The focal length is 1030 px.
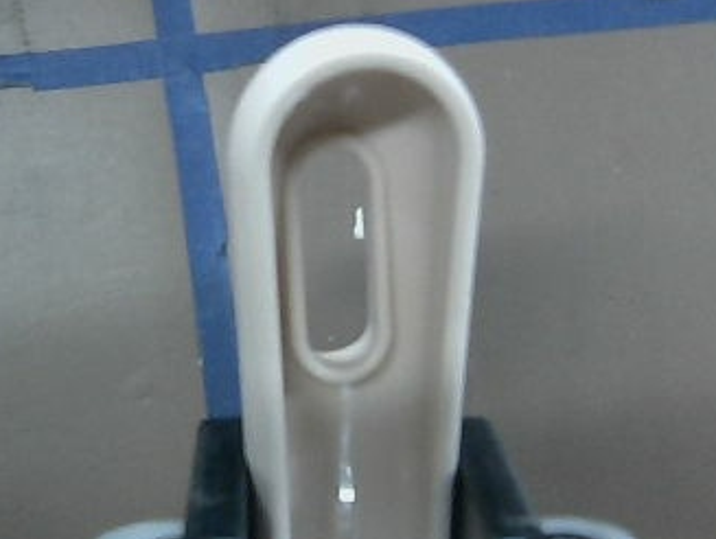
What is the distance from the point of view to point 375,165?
0.145 meters

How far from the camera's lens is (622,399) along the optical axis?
0.267m

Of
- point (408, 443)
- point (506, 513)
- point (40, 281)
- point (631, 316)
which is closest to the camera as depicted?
point (506, 513)

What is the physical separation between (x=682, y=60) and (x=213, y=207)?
0.417 ft

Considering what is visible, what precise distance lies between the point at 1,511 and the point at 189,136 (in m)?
0.103

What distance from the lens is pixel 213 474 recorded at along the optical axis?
13.6 cm

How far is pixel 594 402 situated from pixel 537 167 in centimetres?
6.1

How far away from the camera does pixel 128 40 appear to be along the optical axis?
25.2 centimetres

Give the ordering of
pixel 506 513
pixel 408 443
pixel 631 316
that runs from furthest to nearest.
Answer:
1. pixel 631 316
2. pixel 408 443
3. pixel 506 513

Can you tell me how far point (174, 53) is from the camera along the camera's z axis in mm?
253

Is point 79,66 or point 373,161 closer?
point 373,161

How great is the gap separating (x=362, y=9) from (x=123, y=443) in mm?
124

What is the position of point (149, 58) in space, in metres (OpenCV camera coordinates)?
(-0.052, -0.053, 0.252)

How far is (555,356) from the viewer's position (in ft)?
0.870

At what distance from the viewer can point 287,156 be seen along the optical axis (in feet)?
0.452

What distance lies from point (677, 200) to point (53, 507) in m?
0.175

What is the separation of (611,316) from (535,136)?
50 millimetres

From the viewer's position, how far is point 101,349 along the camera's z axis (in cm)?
25.0

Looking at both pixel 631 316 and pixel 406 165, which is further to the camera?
pixel 631 316

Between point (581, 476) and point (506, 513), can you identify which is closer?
point (506, 513)

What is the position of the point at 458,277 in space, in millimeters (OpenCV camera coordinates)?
(14, 1, 144)

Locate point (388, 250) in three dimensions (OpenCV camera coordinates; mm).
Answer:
(4, -3, 148)

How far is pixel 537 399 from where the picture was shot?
0.867ft
